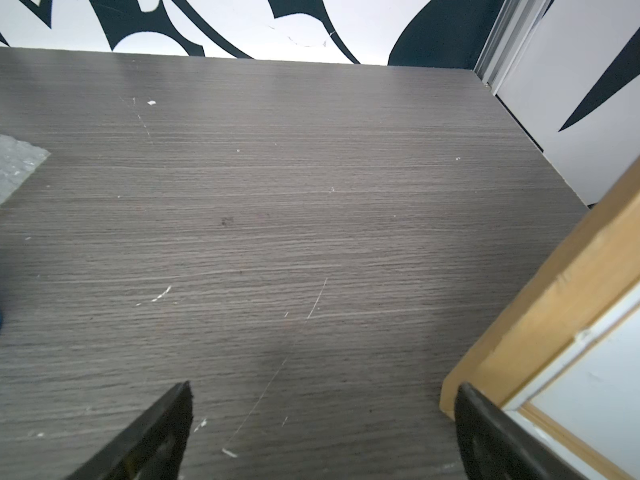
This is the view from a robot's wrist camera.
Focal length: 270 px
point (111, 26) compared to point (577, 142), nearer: point (577, 142)
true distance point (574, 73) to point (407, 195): 27.6 centimeters
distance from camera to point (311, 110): 30.2 centimeters
